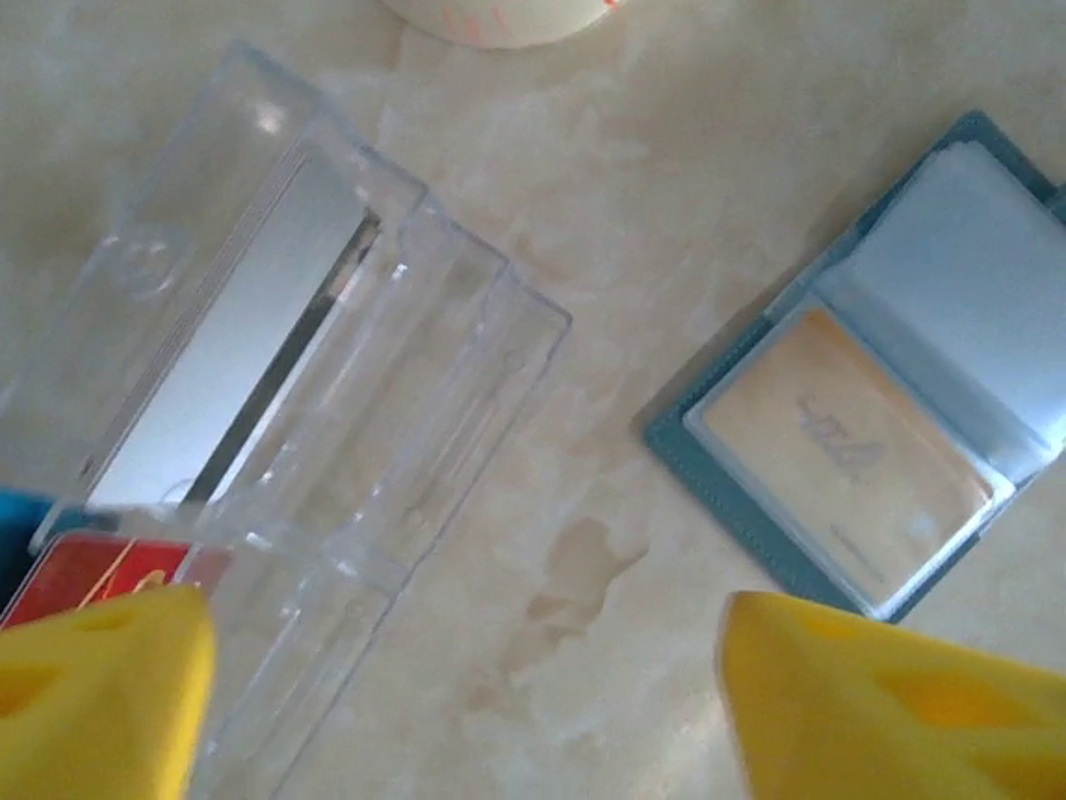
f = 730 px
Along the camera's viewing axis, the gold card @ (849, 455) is 23.5 cm out.
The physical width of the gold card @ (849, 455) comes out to 5.5 cm.
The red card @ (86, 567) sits 16.2 cm from the camera.
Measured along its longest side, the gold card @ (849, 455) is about 8.6 cm.
